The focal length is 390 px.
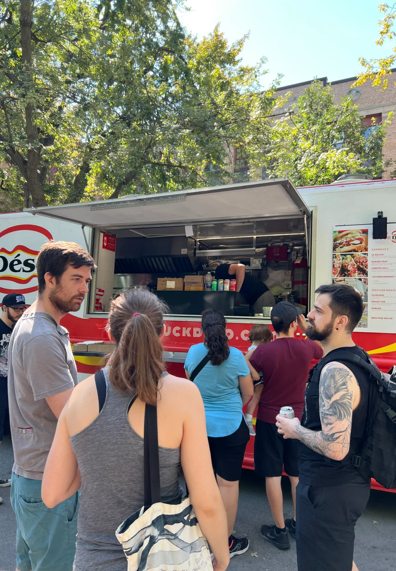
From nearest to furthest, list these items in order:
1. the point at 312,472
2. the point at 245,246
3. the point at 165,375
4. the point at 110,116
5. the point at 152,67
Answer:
the point at 165,375, the point at 312,472, the point at 245,246, the point at 110,116, the point at 152,67

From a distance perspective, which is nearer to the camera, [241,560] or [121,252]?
[241,560]

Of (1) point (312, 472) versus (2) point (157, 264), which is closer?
(1) point (312, 472)

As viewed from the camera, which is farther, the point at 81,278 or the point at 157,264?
the point at 157,264

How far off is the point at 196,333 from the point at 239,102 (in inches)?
411

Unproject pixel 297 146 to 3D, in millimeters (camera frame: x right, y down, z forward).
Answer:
(3714, -5238, 14672)

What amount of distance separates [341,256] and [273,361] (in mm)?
1347

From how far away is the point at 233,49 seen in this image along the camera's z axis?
1316 cm

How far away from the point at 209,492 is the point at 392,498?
149 inches

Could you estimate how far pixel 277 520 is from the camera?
319 cm

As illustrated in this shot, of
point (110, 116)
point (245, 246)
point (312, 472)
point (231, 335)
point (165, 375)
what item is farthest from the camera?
point (110, 116)

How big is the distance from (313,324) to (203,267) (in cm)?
495

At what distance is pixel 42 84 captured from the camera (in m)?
8.59

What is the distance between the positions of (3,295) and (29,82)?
5.28 metres

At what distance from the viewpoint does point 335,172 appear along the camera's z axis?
13094 millimetres

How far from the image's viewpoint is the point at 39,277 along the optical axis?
194 centimetres

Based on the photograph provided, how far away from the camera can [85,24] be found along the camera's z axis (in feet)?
32.6

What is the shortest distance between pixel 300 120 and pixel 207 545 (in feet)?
53.4

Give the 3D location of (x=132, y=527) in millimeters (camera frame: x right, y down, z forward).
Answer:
(-190, 698, 1129)

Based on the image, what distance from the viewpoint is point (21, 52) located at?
9.80 metres

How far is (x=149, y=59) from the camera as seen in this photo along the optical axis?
11352 mm

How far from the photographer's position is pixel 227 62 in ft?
43.0

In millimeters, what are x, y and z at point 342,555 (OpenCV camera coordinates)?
(677, 1266, 1831)
